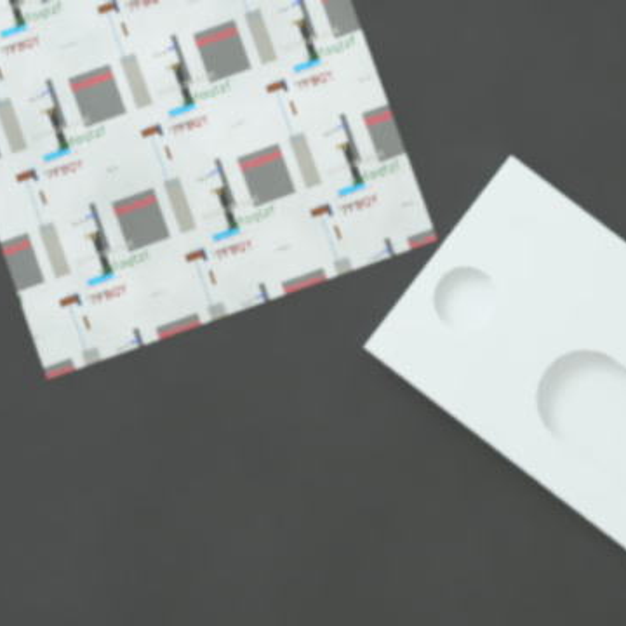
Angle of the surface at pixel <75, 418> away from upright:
90 degrees
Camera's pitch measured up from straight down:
6 degrees
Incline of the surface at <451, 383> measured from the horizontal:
0 degrees
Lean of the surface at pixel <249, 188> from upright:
90 degrees
